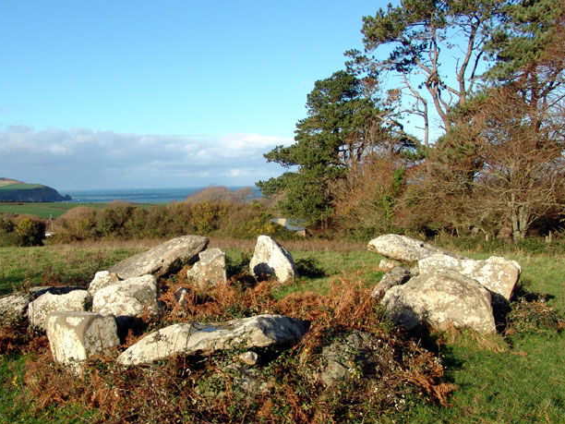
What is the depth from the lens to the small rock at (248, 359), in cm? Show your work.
Edge pixels: (238, 358), (258, 358)
Actual size across the view: about 23.1 cm
Size in pixels = 258 - 238 = 20 px
Focal length: about 420 px
Depth = focal length * actual size / size in pixels = 420 * 23.1 / 20 = 485.1 cm
